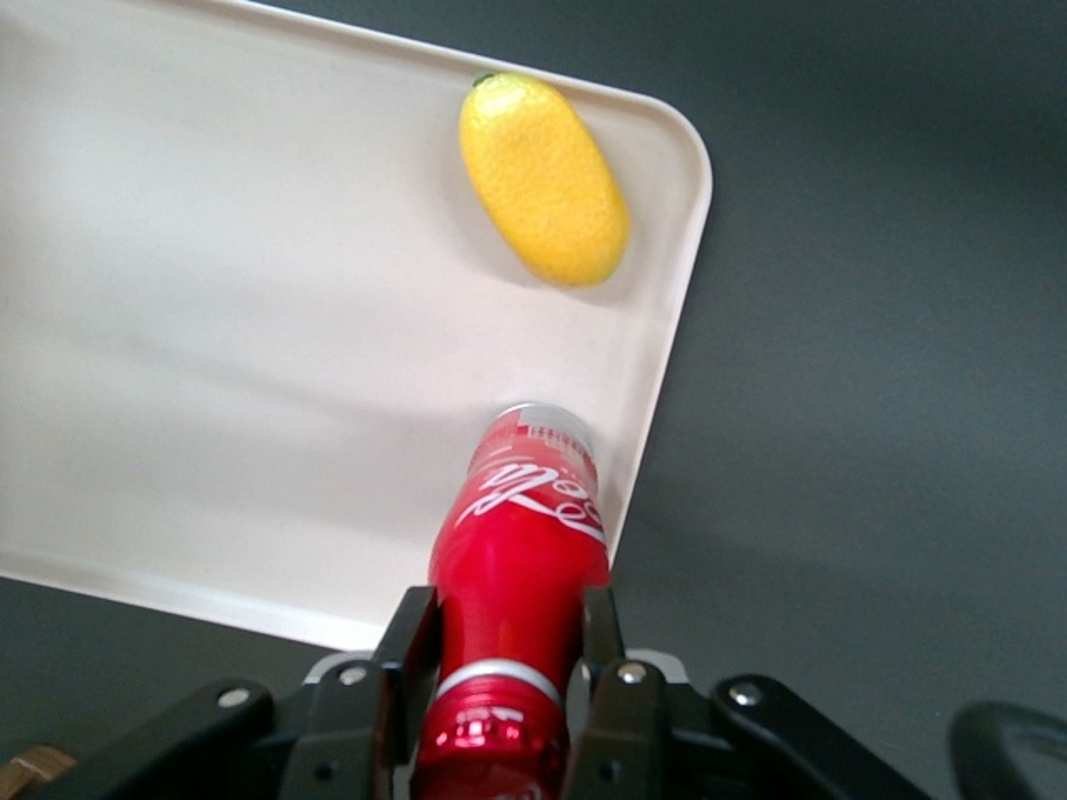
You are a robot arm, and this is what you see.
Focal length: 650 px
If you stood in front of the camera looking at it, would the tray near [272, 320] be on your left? no
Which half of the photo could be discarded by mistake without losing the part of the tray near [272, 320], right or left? right
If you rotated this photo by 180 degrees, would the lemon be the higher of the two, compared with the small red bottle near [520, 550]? no
